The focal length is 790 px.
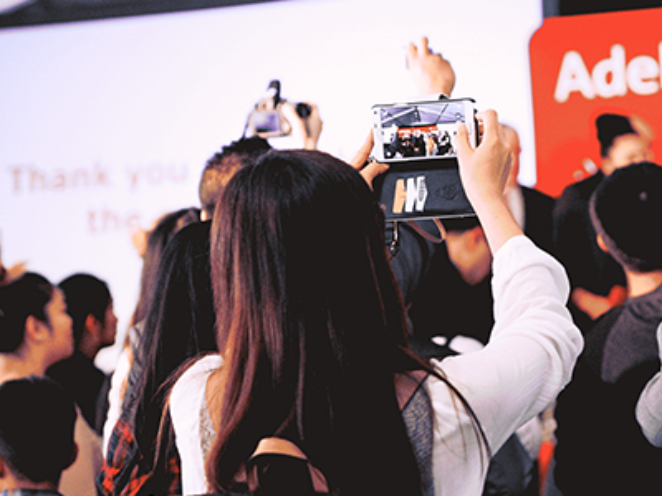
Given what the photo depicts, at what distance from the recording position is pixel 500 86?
285 centimetres

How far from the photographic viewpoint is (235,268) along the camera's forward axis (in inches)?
37.5

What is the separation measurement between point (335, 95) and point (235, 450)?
2.31 metres

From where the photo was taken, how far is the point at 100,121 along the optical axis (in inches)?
129

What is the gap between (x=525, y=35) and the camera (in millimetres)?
2832

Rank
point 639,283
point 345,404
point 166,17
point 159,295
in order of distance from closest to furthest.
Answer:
1. point 345,404
2. point 159,295
3. point 639,283
4. point 166,17

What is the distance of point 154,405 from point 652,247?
153cm

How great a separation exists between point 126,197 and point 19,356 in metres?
0.71

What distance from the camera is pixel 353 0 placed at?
3.04 metres

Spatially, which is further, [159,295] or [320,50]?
[320,50]

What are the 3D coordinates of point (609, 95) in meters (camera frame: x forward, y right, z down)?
(2.63, 0.95, -0.52)

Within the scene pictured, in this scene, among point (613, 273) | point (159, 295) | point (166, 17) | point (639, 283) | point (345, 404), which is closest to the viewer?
point (345, 404)

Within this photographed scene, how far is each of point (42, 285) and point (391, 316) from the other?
2.49 metres

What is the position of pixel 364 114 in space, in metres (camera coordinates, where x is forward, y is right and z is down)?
(3.03, 0.13, -0.51)

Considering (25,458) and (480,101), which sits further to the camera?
(480,101)

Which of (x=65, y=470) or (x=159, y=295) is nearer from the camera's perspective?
(x=159, y=295)

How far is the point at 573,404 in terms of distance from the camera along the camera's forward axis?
7.02ft

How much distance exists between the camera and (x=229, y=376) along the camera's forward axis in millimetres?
943

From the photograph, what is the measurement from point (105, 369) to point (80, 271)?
40 centimetres

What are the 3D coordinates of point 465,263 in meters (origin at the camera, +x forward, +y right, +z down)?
(2.88, 0.50, 0.06)

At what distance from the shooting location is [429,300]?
2.85 metres

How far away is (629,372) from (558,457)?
0.52 meters

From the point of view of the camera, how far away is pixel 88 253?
10.7 ft
